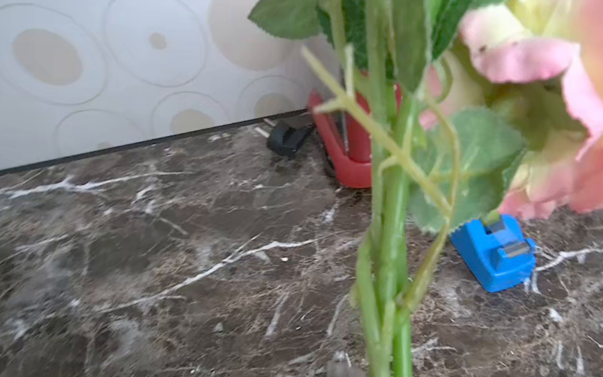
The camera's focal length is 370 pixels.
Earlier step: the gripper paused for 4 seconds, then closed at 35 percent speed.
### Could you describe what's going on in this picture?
Artificial-looking flowers on green stems stand in the foreground, in front of a dark, marble-patterned surface with white veins. Behind them are a red object, a black plug and a small blue item that looks like a tape dispenser. The wall at the back is pale with a pattern of circles.

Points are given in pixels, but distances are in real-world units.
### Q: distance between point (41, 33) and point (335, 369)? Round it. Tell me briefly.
About 0.45 metres, straight-line.

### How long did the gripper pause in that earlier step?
It paused for 4 seconds.

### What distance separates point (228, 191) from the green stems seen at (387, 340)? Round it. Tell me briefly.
My estimate is 0.39 metres.

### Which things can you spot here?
I can see flowers with stems and leaves, a red object, a black plug, a blue item like a tape dispenser, a marble-patterned surface and a patterned wall.

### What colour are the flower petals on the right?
The petals are pink with some pale yellow or cream.

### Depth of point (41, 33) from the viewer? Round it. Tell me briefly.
Approximately 0.49 metres.

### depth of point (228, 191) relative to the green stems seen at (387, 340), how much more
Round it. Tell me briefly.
Just about 0.38 metres.

